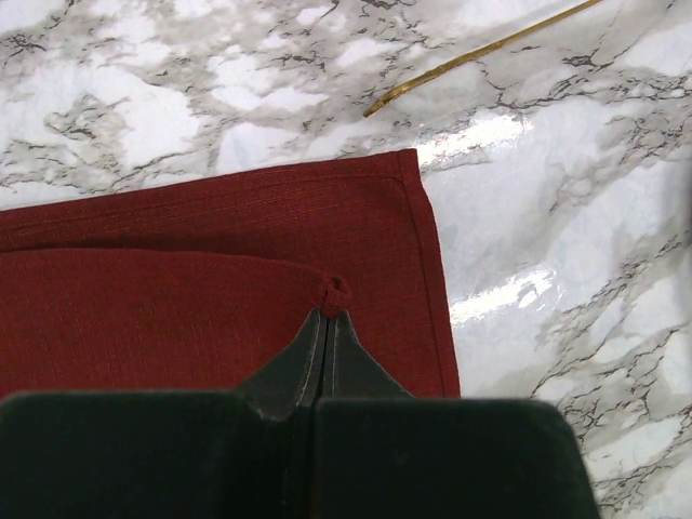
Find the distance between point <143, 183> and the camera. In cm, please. Maybe 18.8 cm.
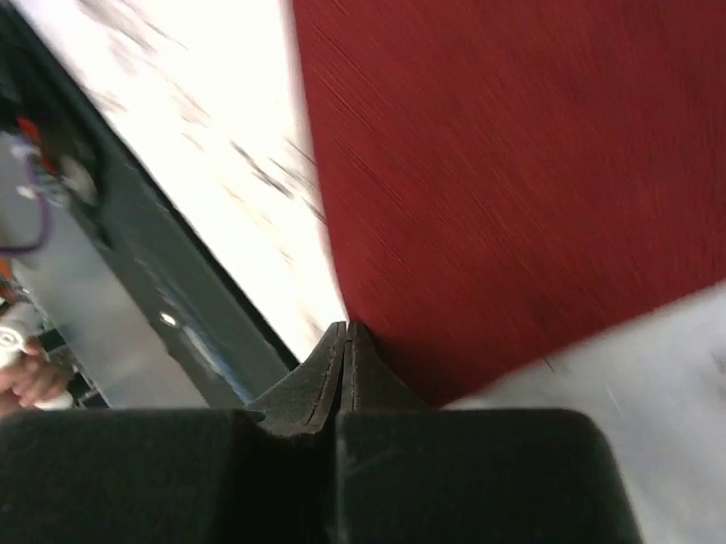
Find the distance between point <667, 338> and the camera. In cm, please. Maybe 9.0 cm.
